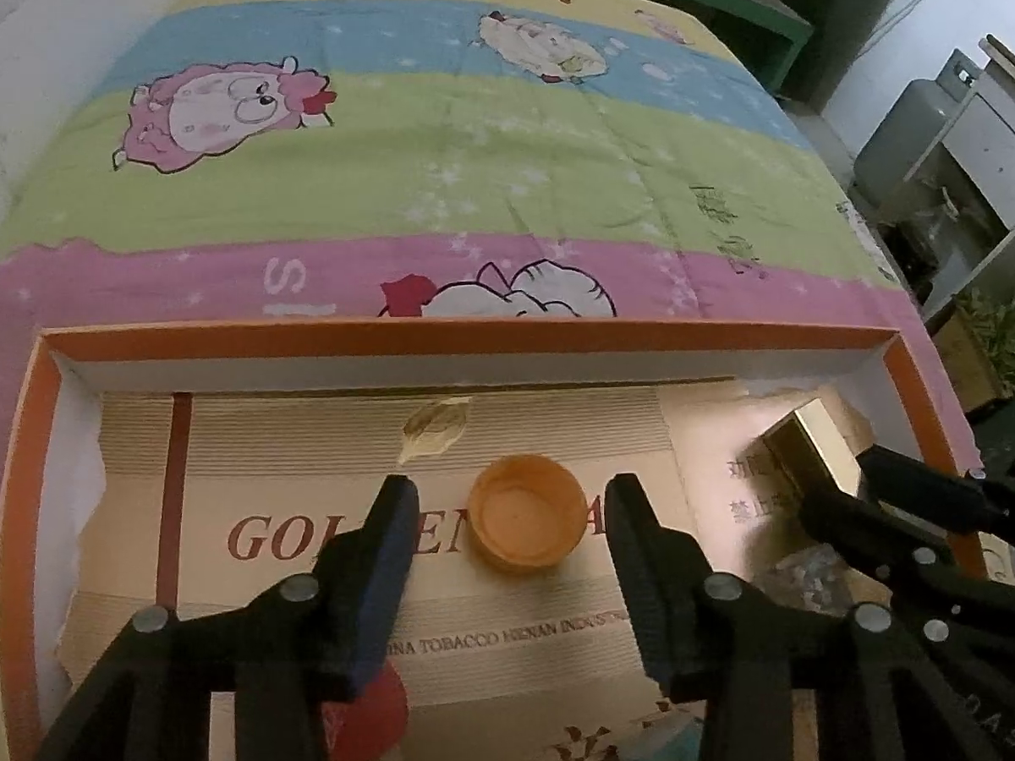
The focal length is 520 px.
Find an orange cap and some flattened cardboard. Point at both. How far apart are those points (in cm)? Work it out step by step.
Orange cap: pixel (522, 516), depth ≈ 12.9 cm
Flattened cardboard: pixel (285, 440), depth ≈ 13.1 cm
Gap in the image plane ≈ 6.7 cm
Depth gap = 13.1 − 12.9 = 0.2 cm
Straight-line distance = √(gap in the image plane² + depth gap²) = √(6.7² + 0.2²) = 6.7 cm
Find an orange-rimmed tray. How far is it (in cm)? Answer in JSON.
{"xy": [454, 338], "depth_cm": 13.2}
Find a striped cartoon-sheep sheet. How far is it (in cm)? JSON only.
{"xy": [437, 144], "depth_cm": 21.5}
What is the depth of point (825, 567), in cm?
12.0
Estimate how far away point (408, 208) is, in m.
0.190
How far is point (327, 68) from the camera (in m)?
0.238
